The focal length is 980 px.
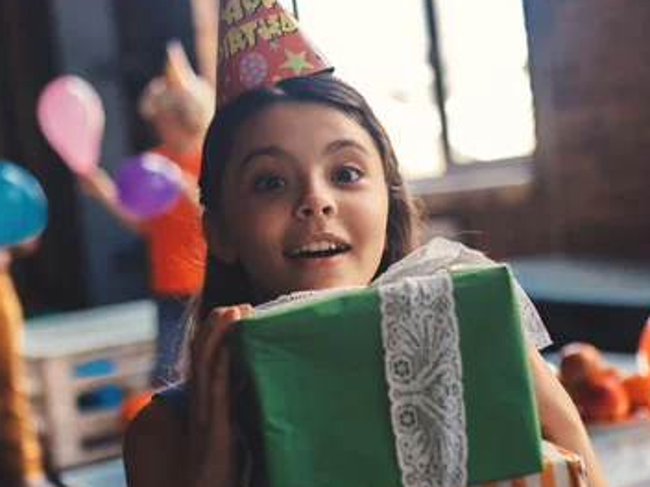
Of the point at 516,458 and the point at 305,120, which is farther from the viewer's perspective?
the point at 305,120

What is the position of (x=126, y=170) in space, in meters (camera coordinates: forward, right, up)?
(2.78, -0.56, 0.21)

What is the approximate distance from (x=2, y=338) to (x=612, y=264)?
205 centimetres

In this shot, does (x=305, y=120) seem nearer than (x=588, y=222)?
Yes

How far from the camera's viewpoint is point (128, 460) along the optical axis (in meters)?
0.83

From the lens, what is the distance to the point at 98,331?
3.49 metres

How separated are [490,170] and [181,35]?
219 centimetres

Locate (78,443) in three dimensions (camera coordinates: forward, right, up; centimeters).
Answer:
(339, -87, -70)

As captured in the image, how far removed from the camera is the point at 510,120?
435 centimetres

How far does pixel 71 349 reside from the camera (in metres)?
3.20

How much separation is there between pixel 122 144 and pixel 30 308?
1.73m

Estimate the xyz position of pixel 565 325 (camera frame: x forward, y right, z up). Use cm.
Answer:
(289, 71, -24)

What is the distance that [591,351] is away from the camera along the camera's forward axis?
1.57 meters

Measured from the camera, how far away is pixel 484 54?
174 inches

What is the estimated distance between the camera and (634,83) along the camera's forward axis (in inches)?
140

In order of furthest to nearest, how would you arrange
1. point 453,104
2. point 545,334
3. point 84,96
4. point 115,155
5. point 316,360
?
1. point 115,155
2. point 453,104
3. point 84,96
4. point 545,334
5. point 316,360

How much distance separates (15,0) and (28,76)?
536 mm

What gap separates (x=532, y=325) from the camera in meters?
0.80

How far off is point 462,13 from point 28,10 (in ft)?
10.6

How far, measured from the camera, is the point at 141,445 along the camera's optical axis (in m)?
0.82

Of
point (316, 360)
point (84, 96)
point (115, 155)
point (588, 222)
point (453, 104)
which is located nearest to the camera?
point (316, 360)

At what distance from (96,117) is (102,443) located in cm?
137

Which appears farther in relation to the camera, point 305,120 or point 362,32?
point 362,32
